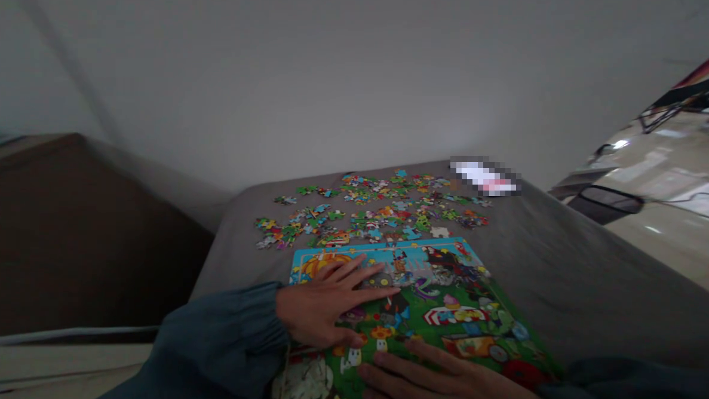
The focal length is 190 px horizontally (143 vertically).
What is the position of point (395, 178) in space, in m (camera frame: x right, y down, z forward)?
(0.106, -0.073, 0.501)

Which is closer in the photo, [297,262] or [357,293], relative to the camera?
[357,293]

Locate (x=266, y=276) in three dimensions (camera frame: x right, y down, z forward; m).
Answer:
(-0.137, 0.159, 0.298)

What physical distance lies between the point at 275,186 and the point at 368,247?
308 millimetres

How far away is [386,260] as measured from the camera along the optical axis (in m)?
0.32

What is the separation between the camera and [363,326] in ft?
0.79

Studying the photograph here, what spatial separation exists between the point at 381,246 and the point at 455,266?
0.390 ft

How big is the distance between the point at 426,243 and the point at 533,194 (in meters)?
0.30

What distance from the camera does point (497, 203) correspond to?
1.349 ft

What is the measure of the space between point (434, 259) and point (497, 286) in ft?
0.29

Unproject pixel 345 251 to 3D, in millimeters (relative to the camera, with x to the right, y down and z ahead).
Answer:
(-15, 121, 336)

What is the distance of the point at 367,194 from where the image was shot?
0.45 meters

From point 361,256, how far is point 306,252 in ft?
0.33

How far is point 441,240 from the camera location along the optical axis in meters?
0.34

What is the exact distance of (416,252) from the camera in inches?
12.90

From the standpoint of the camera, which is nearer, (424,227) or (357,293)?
(357,293)

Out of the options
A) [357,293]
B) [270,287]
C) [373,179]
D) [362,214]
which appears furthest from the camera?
[373,179]

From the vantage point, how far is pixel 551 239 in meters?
0.34

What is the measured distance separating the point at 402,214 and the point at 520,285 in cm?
21.7

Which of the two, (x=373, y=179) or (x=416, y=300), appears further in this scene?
(x=373, y=179)

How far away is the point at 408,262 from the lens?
1.030ft

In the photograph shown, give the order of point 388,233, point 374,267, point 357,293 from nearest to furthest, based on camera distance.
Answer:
1. point 357,293
2. point 374,267
3. point 388,233

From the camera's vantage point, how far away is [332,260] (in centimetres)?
32.1
